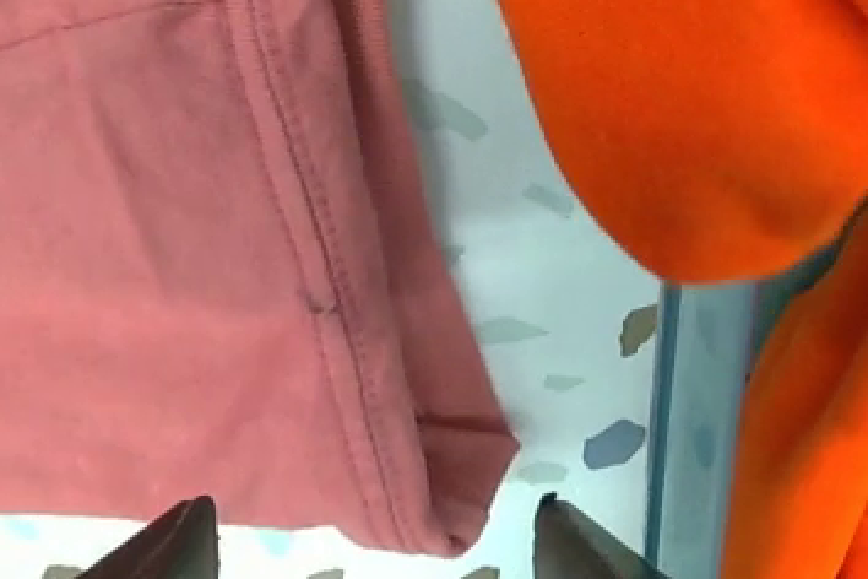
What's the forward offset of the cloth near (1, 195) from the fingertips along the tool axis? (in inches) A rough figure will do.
approximately 3 in
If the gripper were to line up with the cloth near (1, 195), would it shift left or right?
left
